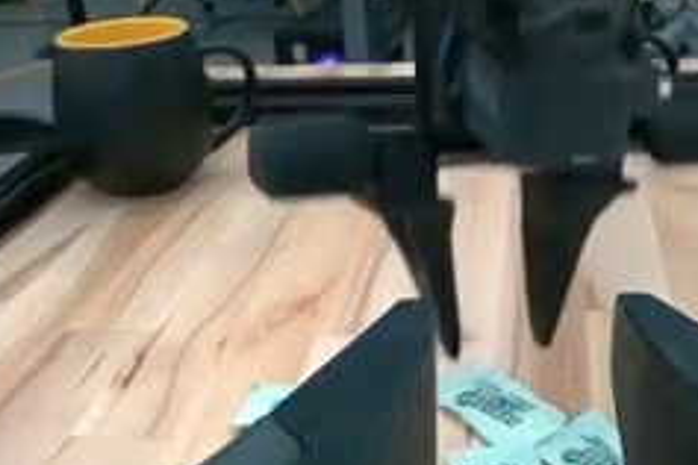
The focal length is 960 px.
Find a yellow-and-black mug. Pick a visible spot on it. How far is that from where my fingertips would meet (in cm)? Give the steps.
Where the fingertips would meet: pixel (535, 341), depth ≈ 11.0 cm
Yellow-and-black mug: pixel (139, 136), depth ≈ 62.1 cm
Forward = object depth − fingertip depth = 62.1 − 11.0 = 51.1 cm
Right of the fingertips ≈ -21.0 cm
Down from the fingertips ≈ -4.4 cm
Straight-line distance = √(forward² + right² + down²) = √(51.1² + (-21.0)² + (-4.4)²) = 55.4 cm
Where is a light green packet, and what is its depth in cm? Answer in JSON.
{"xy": [578, 448], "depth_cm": 37.5}
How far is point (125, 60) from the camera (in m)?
0.610
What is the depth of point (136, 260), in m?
0.552
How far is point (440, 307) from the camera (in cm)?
38.1
